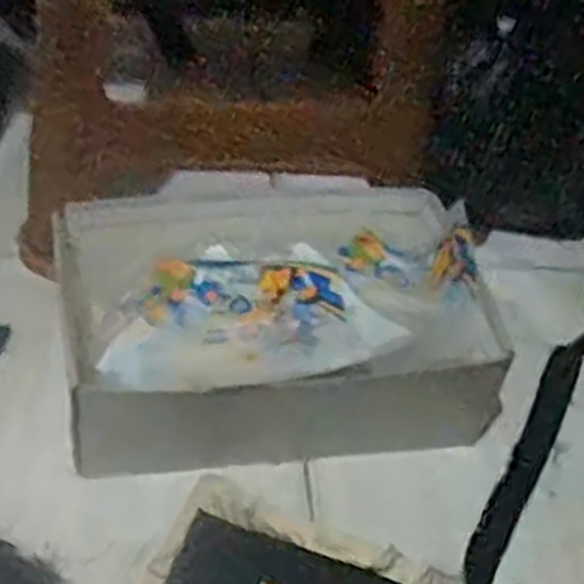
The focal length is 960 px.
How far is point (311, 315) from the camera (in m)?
0.70
